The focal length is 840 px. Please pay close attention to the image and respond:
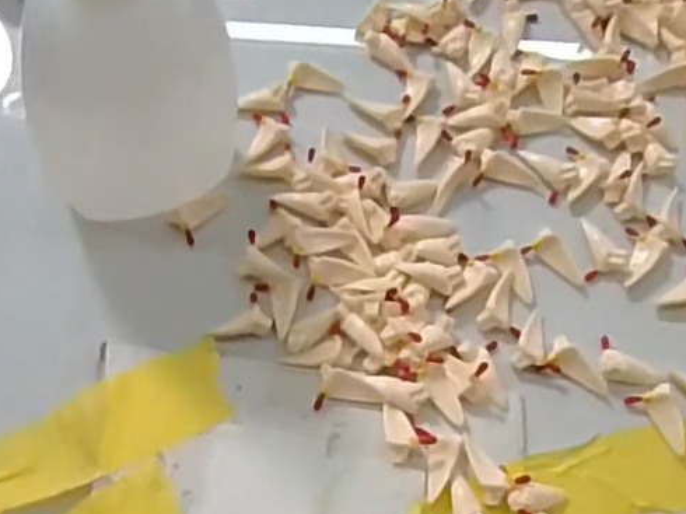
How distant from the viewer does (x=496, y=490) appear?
179 mm

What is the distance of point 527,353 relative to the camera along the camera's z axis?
0.197 metres

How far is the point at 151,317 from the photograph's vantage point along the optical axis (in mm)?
193

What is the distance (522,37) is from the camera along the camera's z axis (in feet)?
0.807

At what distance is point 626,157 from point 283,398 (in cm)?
11.1

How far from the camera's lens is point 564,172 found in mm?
221

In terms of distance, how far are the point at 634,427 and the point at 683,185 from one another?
0.069 metres

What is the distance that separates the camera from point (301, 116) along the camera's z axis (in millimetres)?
226

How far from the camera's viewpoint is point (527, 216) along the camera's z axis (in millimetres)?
218

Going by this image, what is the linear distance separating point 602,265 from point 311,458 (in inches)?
3.42

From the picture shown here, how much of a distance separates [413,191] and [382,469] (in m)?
0.071

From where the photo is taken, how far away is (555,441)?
19.2 centimetres

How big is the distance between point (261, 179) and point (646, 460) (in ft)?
0.366

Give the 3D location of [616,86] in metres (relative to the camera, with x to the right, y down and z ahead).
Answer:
(0.071, -0.044, 0.235)

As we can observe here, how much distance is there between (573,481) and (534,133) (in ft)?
0.298

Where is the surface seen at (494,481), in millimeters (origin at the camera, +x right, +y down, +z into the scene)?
(32, 48, 180)

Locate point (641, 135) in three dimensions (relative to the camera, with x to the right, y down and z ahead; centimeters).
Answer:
(7.6, -3.1, 22.9)

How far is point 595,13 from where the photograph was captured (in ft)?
0.801
